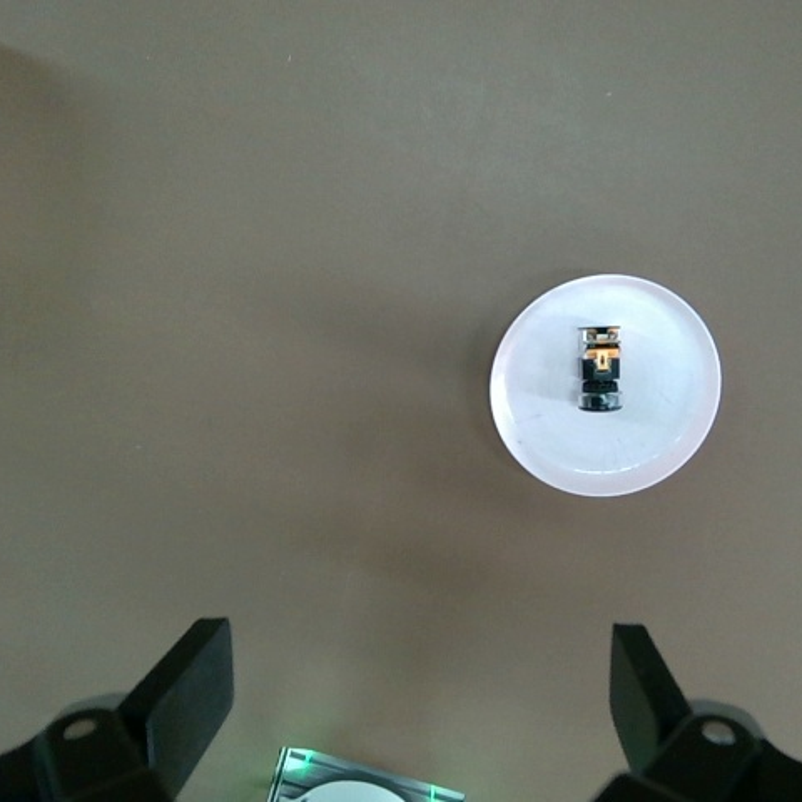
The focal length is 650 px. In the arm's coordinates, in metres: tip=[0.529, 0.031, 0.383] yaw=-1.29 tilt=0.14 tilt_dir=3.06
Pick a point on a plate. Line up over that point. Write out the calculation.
Plate: at (667, 445)
Going straight down, the gripper lands at: (476, 359)
Error right in the image ≈ 0.160 m
Error up in the image ≈ -0.073 m
Image right, in the arm's axes = (cos(yaw), sin(yaw)) = (cos(-1.29), sin(-1.29)) = (0.277, -0.961)
Image up, in the arm's axes = (-sin(yaw), cos(yaw)) = (0.961, 0.277)
Move = error right · image right + error up · image up = 0.160 · (0.277, -0.961) + (-0.073) · (0.961, 0.277) = (-0.026, -0.174) m
Goal = tip + move = (0.529, 0.031) + (-0.026, -0.174) = (0.503, -0.143) m
Distance to move = √((-0.026)² + (-0.174)²) = 0.176 m
Lined up to begin with (within 0.02 m)? 0.176 ≥ 0.02, so no
